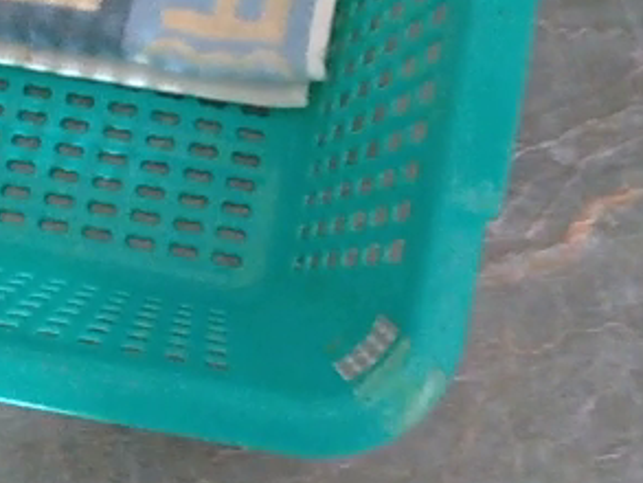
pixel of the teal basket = (82, 367)
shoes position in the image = not in the image
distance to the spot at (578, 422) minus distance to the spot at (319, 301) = 2 inches
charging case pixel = no charging case visible
